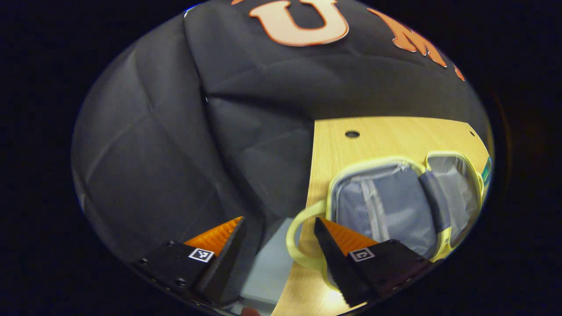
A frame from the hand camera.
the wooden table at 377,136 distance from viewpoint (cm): 33.5
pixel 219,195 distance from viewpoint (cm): 52.7
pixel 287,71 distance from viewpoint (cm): 38.9
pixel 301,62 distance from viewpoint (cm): 35.1
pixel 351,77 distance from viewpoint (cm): 35.8
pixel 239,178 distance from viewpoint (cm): 65.4
